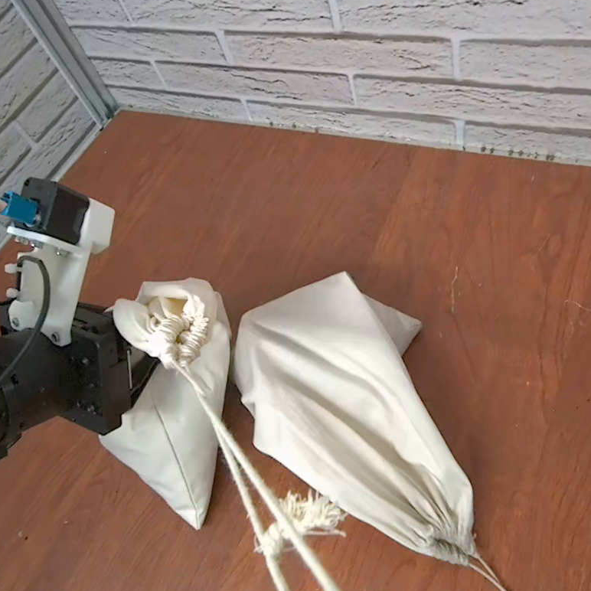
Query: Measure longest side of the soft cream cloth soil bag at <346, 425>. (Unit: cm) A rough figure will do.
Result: Around 19 centimeters long.
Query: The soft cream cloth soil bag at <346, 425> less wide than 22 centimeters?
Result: yes
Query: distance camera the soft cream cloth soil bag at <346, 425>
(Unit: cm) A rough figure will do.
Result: Its depth is about 39 centimeters.
